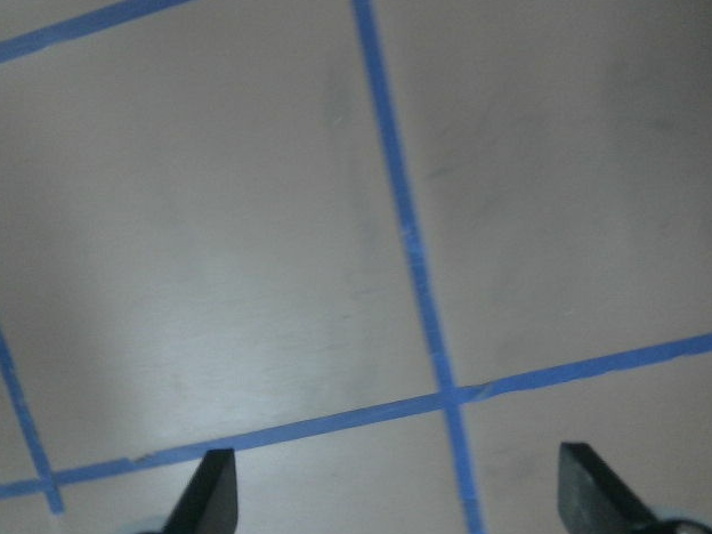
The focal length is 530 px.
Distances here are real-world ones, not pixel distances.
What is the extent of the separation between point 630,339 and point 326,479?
0.195 metres

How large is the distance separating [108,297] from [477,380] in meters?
0.222

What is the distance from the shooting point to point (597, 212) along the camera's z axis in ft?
0.933

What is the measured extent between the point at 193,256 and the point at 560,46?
229 mm

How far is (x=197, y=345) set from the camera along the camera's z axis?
1.038 ft

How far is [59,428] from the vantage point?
334 millimetres

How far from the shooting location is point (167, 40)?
11.29 inches

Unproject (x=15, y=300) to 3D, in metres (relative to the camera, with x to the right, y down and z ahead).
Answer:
(-0.207, 0.020, 0.321)

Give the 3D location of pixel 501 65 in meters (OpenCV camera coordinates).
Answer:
(0.075, -0.105, 0.275)

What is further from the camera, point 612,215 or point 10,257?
point 10,257

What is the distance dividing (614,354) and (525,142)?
128 millimetres

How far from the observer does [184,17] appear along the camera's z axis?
11.18 inches

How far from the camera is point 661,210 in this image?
11.08 inches

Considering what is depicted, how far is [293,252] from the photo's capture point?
0.302 meters

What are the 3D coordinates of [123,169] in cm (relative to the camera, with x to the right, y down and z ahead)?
(-13.2, -5.5, 30.1)

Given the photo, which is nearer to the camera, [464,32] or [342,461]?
[464,32]

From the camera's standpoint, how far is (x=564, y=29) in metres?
0.270

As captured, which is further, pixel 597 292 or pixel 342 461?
pixel 342 461

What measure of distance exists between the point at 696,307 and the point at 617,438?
0.086m

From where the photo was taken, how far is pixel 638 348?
29.5 centimetres

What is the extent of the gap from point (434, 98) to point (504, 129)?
41mm
